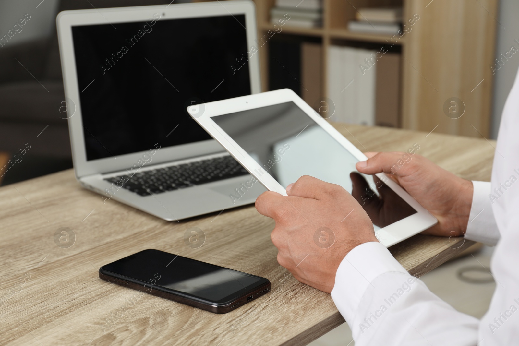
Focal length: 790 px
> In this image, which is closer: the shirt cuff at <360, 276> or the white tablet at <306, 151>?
shirt cuff
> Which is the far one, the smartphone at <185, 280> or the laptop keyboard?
laptop keyboard
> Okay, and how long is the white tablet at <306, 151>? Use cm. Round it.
27
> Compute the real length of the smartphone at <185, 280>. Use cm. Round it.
15
